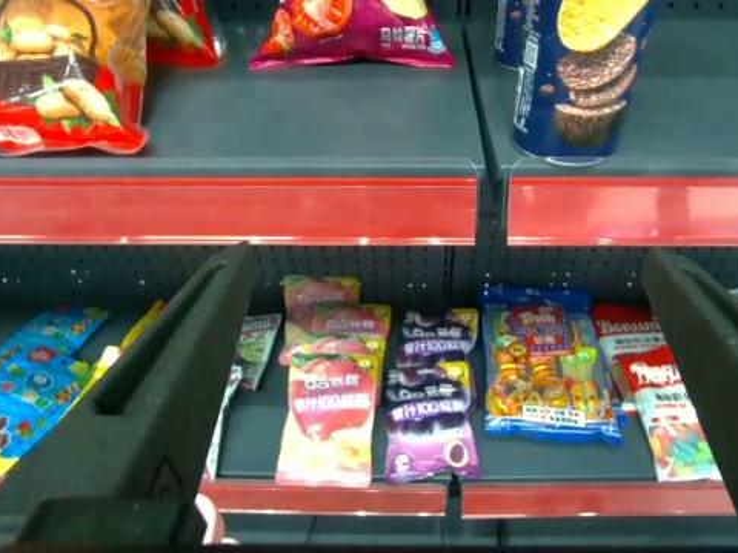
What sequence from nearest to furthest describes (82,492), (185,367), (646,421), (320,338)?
(82,492)
(185,367)
(646,421)
(320,338)

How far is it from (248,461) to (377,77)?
44.1 centimetres

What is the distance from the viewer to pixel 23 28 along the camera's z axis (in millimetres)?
335

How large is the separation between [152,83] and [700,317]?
427 millimetres

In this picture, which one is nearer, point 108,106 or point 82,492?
point 82,492

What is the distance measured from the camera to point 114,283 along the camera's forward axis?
0.805 metres

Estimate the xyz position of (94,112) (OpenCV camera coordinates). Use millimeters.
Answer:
(-166, -100, 325)

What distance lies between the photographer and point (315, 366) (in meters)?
0.640

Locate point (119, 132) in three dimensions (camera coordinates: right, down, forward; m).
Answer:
(-0.151, -0.087, 0.324)

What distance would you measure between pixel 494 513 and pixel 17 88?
0.582 m

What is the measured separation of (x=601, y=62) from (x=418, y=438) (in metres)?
0.450

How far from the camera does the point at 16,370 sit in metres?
0.692

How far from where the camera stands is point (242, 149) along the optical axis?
1.061 ft

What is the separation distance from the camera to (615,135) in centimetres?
28.6

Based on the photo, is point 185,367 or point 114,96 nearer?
point 185,367

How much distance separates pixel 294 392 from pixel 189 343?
541 mm

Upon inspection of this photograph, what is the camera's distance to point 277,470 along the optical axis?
1.910ft

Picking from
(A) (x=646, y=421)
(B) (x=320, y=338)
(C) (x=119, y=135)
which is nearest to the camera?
(C) (x=119, y=135)

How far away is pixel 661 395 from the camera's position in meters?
0.586

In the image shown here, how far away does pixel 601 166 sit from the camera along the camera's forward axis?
0.942 feet

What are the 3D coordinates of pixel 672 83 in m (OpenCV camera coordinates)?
(0.238, -0.152, 0.380)

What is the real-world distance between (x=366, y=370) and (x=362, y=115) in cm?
35.7

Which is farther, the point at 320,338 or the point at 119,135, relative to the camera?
the point at 320,338
